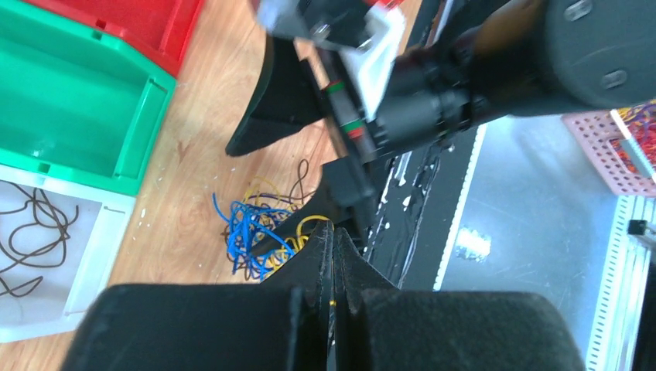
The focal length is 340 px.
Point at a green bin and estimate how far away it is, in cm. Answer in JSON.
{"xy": [87, 93], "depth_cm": 32.4}
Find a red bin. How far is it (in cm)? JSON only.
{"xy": [153, 23], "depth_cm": 34.8}
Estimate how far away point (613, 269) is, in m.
0.597
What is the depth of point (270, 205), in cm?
38.4
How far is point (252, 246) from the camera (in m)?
0.220
